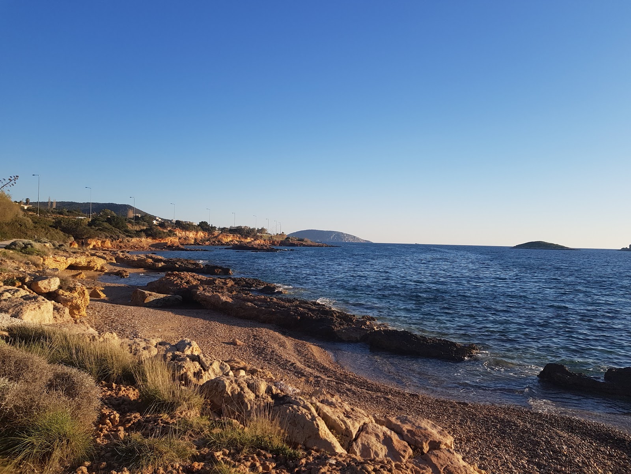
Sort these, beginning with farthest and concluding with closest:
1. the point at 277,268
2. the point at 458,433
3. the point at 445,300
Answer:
1. the point at 277,268
2. the point at 445,300
3. the point at 458,433

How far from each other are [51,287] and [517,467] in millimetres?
14913

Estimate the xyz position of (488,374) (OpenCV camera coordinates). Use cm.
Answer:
(588, 468, 1184)

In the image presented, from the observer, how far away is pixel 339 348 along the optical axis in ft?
47.0

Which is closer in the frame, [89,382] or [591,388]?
[89,382]

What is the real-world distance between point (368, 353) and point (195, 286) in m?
13.0

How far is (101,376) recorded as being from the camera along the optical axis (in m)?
5.79

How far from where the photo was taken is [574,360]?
13484 mm

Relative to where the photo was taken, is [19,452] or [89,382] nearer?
[19,452]

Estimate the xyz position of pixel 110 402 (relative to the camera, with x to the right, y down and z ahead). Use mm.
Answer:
(-2964, 2387, 5027)

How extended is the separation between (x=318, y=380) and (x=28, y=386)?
7705mm

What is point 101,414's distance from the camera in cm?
451

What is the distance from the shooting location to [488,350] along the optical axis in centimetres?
1440

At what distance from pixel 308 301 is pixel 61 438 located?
61.7ft

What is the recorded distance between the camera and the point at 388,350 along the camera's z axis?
14.0m

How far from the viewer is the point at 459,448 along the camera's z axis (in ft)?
23.1

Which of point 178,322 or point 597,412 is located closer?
point 597,412

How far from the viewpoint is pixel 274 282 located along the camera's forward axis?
3397cm

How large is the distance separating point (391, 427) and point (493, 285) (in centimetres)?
3308

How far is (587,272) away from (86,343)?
6716cm

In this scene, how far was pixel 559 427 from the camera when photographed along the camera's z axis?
326 inches

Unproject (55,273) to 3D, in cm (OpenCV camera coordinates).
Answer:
(-1192, 169, 1592)

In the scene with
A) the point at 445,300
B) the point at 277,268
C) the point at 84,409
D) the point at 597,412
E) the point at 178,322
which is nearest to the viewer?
the point at 84,409
